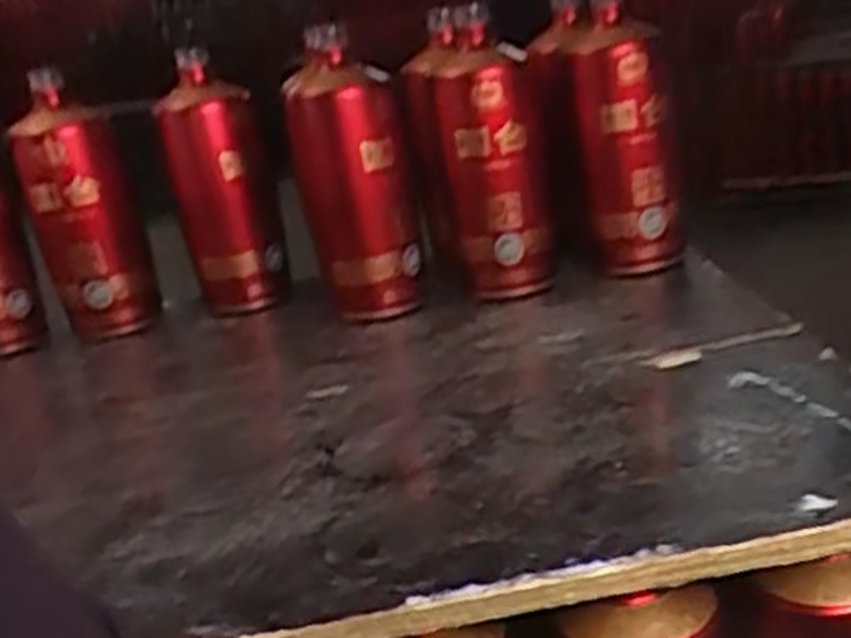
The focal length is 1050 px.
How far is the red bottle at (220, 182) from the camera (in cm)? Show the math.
Opposite edges: (189, 47), (254, 312)
Physical span ≈ 23.4 cm
Apparent span = sqrt((254 - 189)^2 + (312 - 47)^2) = 273 px
Depth = focal length * physical span / apparent span = 1050 * 23.4 / 273 = 90.0 cm
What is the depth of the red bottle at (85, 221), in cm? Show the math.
Opposite edges: (36, 67), (124, 336)
Physical span ≈ 23.6 cm
Apparent span = sqrt((124 - 36)^2 + (336 - 67)^2) = 283 px
Depth = focal length * physical span / apparent span = 1050 * 23.6 / 283 = 87.6 cm
